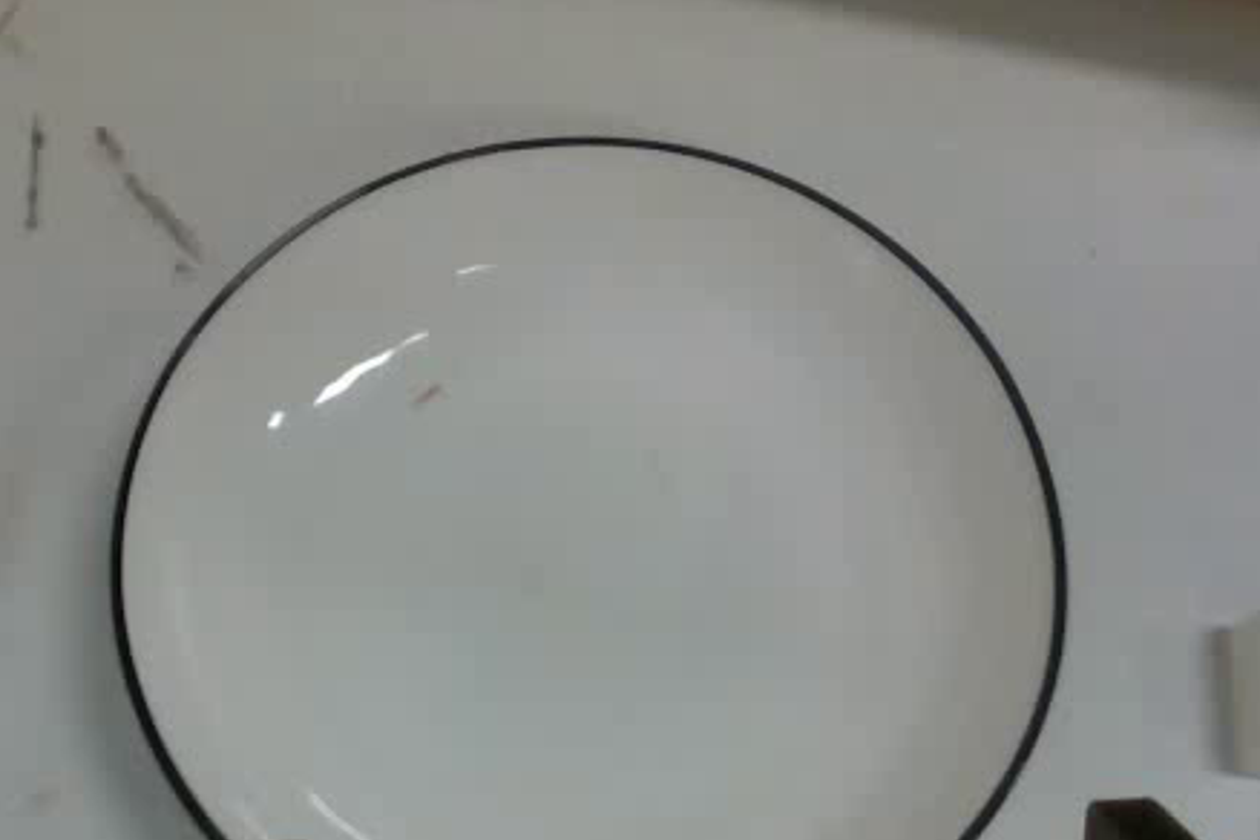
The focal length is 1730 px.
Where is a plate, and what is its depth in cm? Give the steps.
Location: (588, 536)
Opposite edges: (113, 575), (1062, 575)
Size in pixels = 1062 - 113 = 949 px
Physical size ≈ 18.8 cm
Depth = focal length * physical size / size in pixels = 1730 * 18.8 / 949 = 34.3 cm
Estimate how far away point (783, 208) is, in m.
0.368
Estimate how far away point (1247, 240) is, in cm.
40.0
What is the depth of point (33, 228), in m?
0.406
